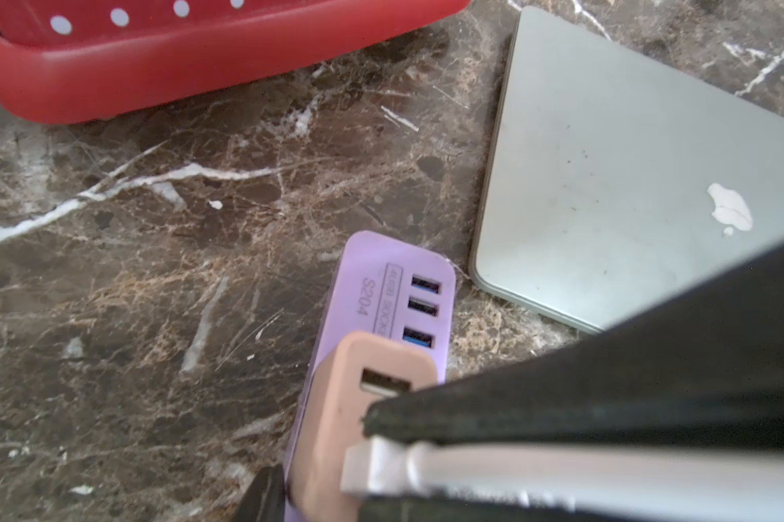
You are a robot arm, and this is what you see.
Q: Which way is the silver laptop at (627, 164), left or right of the gripper jaws?
Options: left | right
A: right
Q: How far ahead, along the approach direction, is the red toaster at (170, 48) from the gripper fingers?
Options: 47.5 centimetres | 23.4 centimetres | 11.5 centimetres | 5.7 centimetres
A: 11.5 centimetres
Q: Robot, is the purple power strip at (366, 257) under 4 centimetres from your finger tips?
Options: Yes | No
A: No
Q: For alignment with the red toaster at (170, 48), what lateral step should the arm take?
Options: right: 7.3 centimetres | left: 7.3 centimetres
A: left: 7.3 centimetres
Q: distance gripper fingertips→the peach adapter at (333, 406)?
Options: 14.2 centimetres | 3.3 centimetres | 6.8 centimetres | 1.6 centimetres
A: 3.3 centimetres
Q: Which way in the onboard image, up or down, gets the tool pointing at the red toaster at (170, 48)?
Options: up | down
A: up
